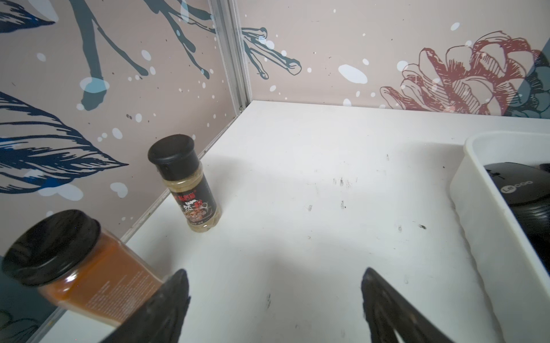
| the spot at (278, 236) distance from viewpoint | 220 mm |
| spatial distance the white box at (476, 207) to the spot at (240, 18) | 496 mm |
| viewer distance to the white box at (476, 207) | 170 mm |
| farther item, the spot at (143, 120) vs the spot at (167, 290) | The spot at (143, 120) |
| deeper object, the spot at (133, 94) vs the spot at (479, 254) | The spot at (133, 94) |
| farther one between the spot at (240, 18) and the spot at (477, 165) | The spot at (240, 18) |
